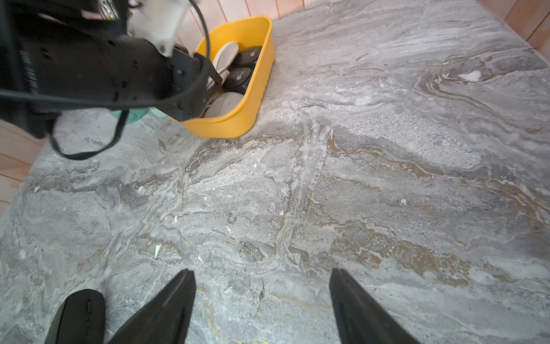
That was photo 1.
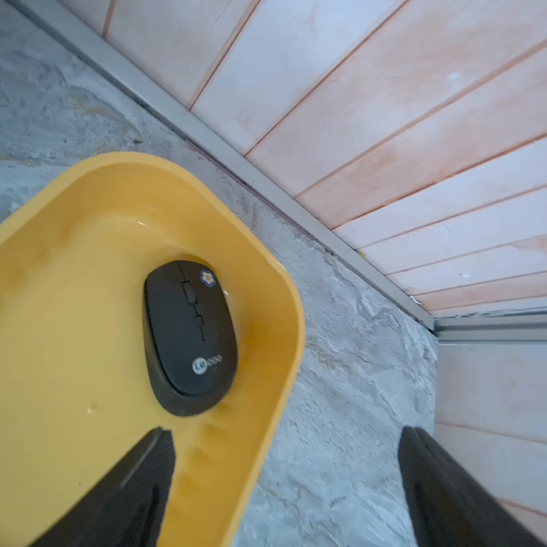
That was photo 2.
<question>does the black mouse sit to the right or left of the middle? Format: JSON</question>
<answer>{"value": "left"}</answer>
